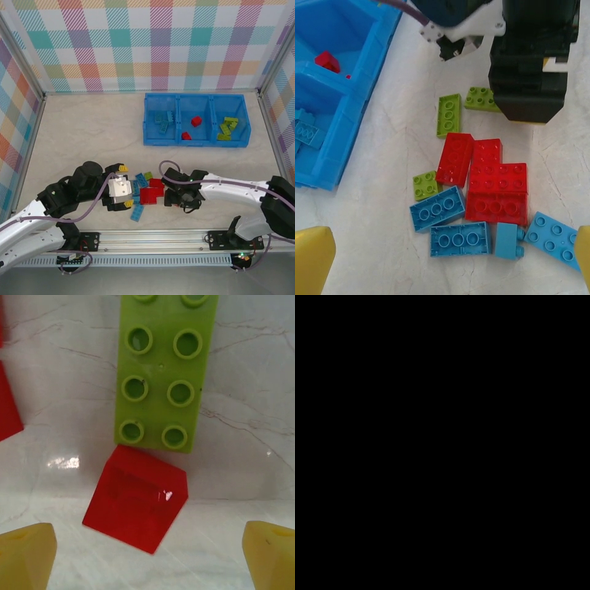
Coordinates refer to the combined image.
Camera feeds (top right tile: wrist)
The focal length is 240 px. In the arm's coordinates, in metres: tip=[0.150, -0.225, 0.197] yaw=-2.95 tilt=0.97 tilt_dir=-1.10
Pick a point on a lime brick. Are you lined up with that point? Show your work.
Lime brick: at (481, 98)
Spot straight below the gripper: (515, 255)
Error right in the picture ≈ -0.024 m
Error up in the picture ≈ 0.194 m
Picture right, in the arm's axes = (cos(yaw), sin(yaw)) = (cos(-2.95), sin(-2.95)) = (-0.982, -0.190)
Picture up, in the arm's axes = (-sin(yaw), cos(yaw)) = (0.190, -0.982)
Move = error right × picture right + error up × picture up = -0.024 × (-0.982, -0.190) + 0.194 × (0.190, -0.982) = (0.060, -0.186) m
Target = tip + move = (0.150, -0.225) + (0.060, -0.186) = (0.210, -0.411) m
Length of the move = √(0.060² + (-0.186)²) = 0.195 m
Lined up (within 0.02 m)? 0.195 ≥ 0.02, so no
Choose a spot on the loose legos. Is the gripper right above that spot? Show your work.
Loose legos: at (496, 184)
Spot straight below the gripper: (515, 255)
Error right in the picture ≈ -0.013 m
Error up in the picture ≈ 0.072 m
Picture right, in the arm's axes = (cos(yaw), sin(yaw)) = (cos(-2.95), sin(-2.95)) = (-0.982, -0.190)
Picture up, in the arm's axes = (-sin(yaw), cos(yaw)) = (0.190, -0.982)
Move = error right × picture right + error up × picture up = -0.013 × (-0.982, -0.190) + 0.072 × (0.190, -0.982) = (0.026, -0.068) m
Target = tip + move = (0.150, -0.225) + (0.026, -0.068) = (0.176, -0.293) m
Length of the move = √(0.026² + (-0.068)²) = 0.073 m
Lined up (within 0.02 m)? 0.073 ≥ 0.02, so no
